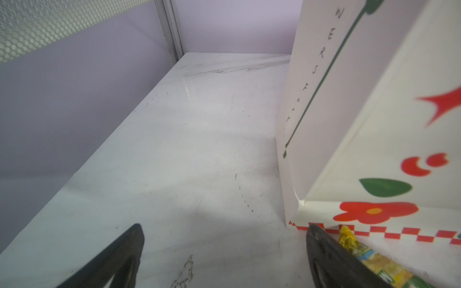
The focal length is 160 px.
* **lateral correction for the green-yellow packet at (374, 264):** right
